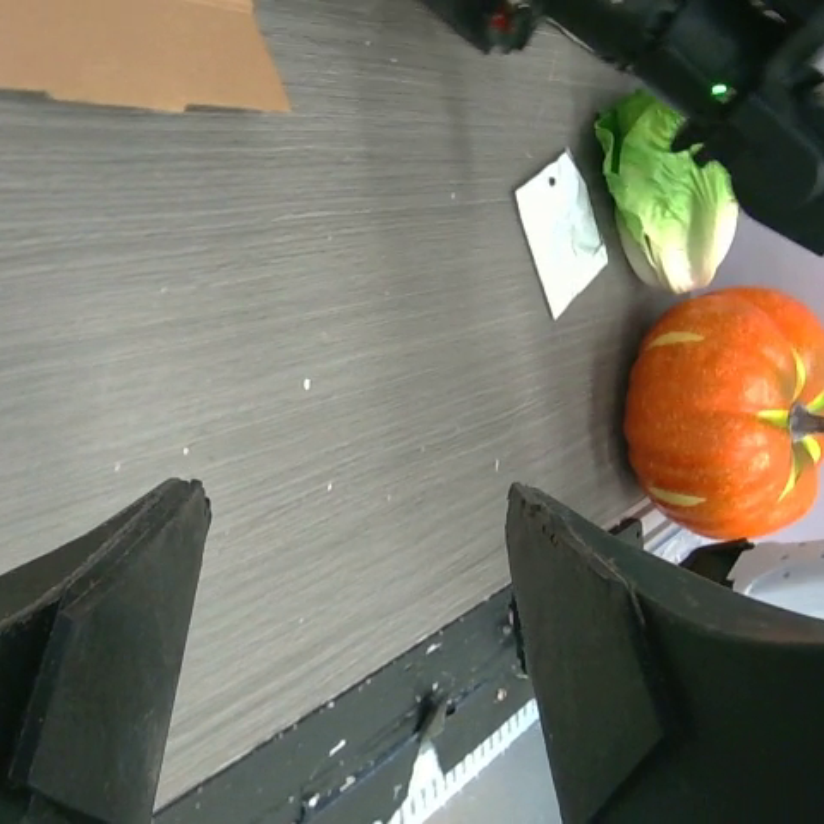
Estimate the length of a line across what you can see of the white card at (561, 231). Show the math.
Actual span ≈ 10.6 cm
Opposite edges: (542, 170), (581, 291)
Span in pixels = √((581 - 542)² + (291 - 170)²) = 127 px
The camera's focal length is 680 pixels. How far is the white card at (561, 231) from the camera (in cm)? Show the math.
Depth = focal length · actual span / span in pixels = 680 · 10.6 / 127 = 56.8 cm
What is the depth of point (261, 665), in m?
0.369
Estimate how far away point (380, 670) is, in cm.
43.2
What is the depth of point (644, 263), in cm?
58.9
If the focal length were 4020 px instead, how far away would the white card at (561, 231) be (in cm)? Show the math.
Depth = focal length · actual span / span in pixels = 4020 · 10.6 / 127 = 335.5 cm
